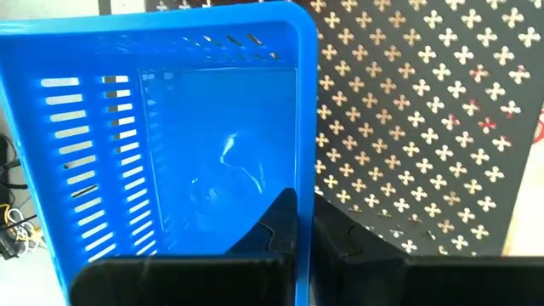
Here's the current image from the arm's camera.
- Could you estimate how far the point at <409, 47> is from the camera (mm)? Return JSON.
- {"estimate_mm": 219}
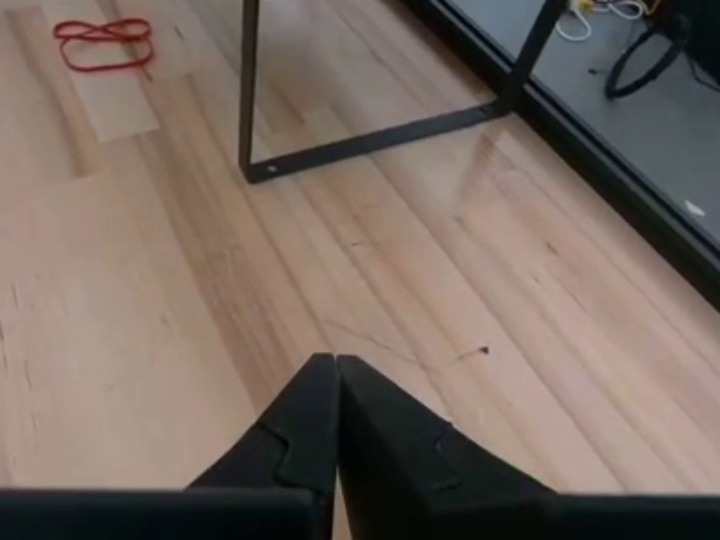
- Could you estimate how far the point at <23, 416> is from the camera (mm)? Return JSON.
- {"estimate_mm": 244}
